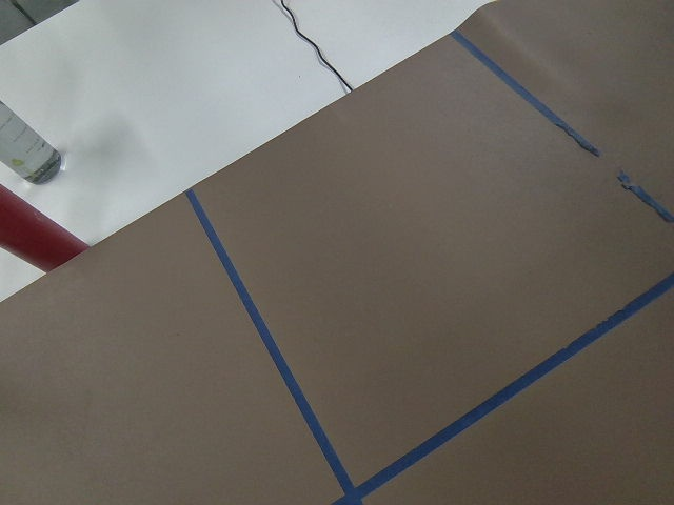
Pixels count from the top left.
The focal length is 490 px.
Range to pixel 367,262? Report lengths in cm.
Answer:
52.7 centimetres
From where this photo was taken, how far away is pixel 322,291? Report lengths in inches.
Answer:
20.6 inches
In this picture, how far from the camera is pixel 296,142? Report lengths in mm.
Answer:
617 millimetres
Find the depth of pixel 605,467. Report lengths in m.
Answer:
0.406 metres
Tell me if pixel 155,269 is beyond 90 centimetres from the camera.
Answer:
no
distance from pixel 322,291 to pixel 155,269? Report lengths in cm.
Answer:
20.5 centimetres
